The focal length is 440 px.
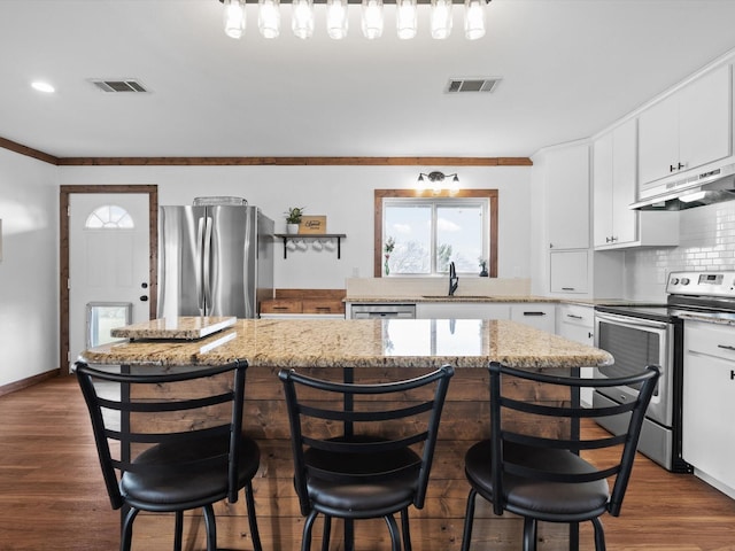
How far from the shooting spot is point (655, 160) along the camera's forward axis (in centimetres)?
322

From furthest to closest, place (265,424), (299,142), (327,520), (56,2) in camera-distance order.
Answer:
(299,142) > (56,2) > (265,424) > (327,520)

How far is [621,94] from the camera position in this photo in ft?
10.4

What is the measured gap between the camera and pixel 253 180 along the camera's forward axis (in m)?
4.90

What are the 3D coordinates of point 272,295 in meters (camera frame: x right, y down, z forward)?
(-1.05, 0.22, 4.84)

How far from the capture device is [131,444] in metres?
1.71

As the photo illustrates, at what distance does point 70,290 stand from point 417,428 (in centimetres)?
481

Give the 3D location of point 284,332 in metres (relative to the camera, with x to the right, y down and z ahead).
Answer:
(-0.36, 0.25, 1.90)

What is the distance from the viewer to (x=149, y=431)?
1.68m

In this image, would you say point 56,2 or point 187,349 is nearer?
point 187,349

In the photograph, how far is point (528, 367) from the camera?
5.06 feet

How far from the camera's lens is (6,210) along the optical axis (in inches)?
166

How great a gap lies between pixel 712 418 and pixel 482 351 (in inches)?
70.9

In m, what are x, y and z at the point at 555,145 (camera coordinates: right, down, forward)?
(1.86, -1.29, 4.35)

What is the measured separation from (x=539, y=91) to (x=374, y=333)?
7.58 ft

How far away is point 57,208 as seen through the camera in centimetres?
490

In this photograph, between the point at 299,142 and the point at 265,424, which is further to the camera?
the point at 299,142

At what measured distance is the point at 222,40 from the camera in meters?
2.45

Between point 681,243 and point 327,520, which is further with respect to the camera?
point 681,243

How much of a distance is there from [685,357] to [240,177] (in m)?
4.32

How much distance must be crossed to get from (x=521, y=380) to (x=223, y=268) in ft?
10.5

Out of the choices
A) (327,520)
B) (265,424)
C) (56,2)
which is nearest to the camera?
(327,520)

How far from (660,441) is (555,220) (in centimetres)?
230
